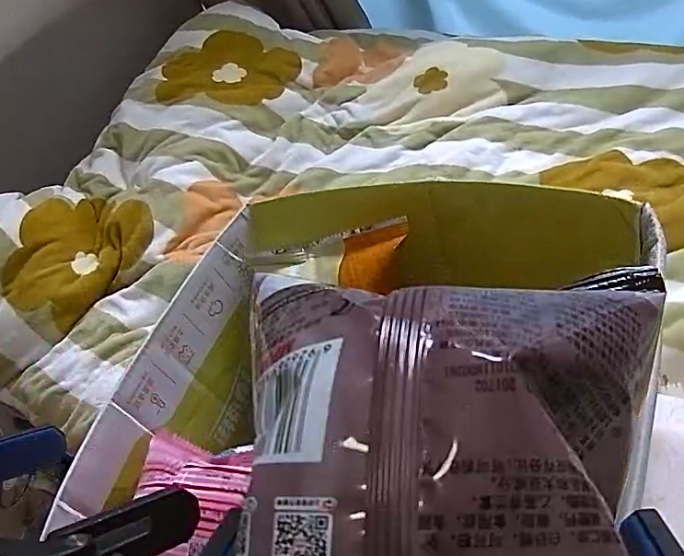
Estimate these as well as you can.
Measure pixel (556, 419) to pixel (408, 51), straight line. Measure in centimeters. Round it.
110 cm
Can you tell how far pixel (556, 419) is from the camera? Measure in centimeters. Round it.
9 cm
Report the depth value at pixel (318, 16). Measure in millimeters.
1332 mm
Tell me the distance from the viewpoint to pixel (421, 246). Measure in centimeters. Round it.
32 cm
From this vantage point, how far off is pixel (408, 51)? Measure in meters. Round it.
1.07 m
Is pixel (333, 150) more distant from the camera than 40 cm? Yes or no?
yes
